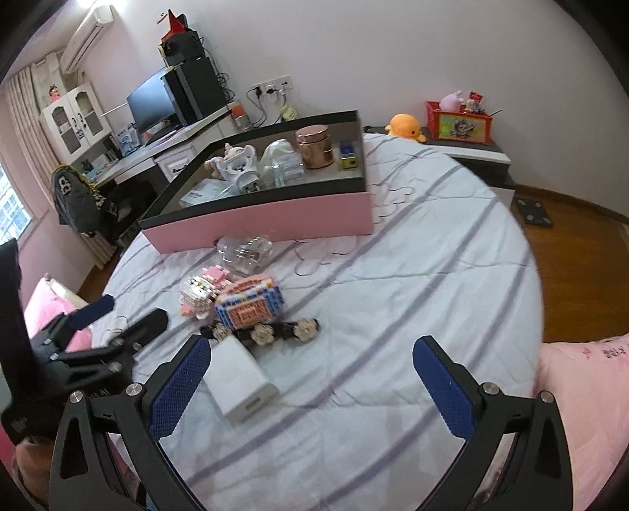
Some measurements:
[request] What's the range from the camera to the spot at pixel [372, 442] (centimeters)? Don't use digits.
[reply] Eleven centimetres
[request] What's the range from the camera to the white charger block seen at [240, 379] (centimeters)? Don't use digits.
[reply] Fourteen centimetres
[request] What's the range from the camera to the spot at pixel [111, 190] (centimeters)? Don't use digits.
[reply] One hundred twenty-eight centimetres
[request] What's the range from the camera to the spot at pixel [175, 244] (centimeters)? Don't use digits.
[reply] Twenty-seven centimetres
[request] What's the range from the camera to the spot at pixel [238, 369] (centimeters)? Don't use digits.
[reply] Fourteen centimetres
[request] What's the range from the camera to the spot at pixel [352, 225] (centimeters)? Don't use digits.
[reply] Twenty-two centimetres
